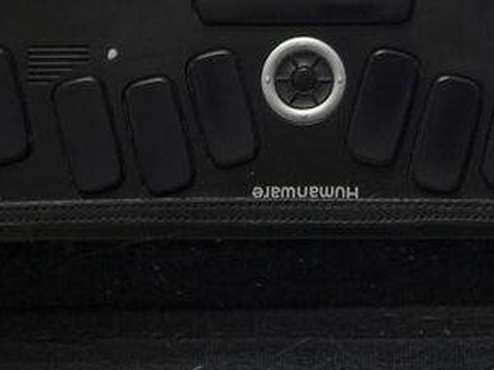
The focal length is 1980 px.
**Question:** would the round navigation button seen at (303, 81) be more than 56 mm across
Yes or no?
**Answer:** no

**Question:** I'd like the distance from the camera to the round navigation button seen at (303, 81). I need it in mm.
**Answer:** 638

**Question:** Any idea how far the round navigation button seen at (303, 81) is from the black leather case seen at (392, 2)? I need it in mm.
**Answer:** 38

